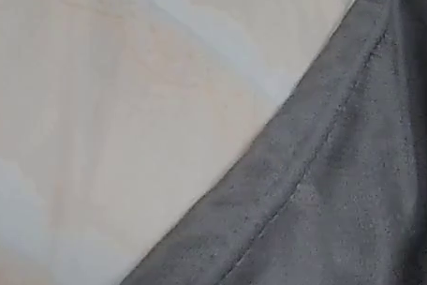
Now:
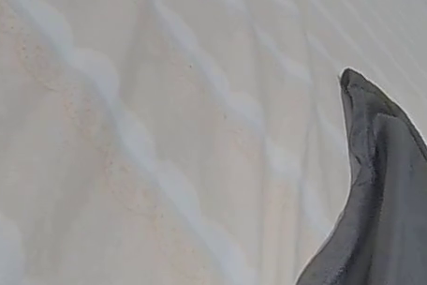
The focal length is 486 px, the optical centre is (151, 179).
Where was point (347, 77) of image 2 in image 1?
out of view
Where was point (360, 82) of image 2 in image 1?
out of view
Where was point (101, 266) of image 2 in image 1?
out of view
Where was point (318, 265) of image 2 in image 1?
out of view
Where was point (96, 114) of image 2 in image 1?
out of view
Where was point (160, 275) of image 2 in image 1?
out of view
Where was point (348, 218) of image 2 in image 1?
out of view
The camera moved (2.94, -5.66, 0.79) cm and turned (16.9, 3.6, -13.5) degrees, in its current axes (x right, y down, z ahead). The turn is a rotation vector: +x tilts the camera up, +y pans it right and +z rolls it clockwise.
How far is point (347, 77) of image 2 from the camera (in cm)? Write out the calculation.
Match in image 1: out of view, so can't triangulate
Estimated depth ≈ 33.1 cm
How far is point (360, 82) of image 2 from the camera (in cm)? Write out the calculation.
Match in image 1: out of view, so can't triangulate
Estimated depth ≈ 33.2 cm
